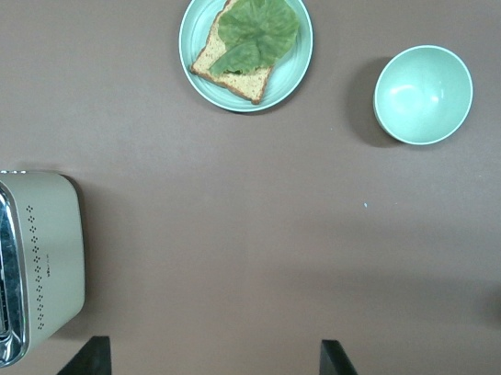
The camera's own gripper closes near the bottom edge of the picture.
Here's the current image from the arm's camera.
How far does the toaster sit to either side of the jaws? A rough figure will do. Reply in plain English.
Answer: The sideways correction needed to align the end effector with the toaster is 26 centimetres left.
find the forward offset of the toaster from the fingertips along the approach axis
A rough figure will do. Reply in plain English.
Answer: The approach-axis offset between the TCP and the toaster is 26 centimetres.
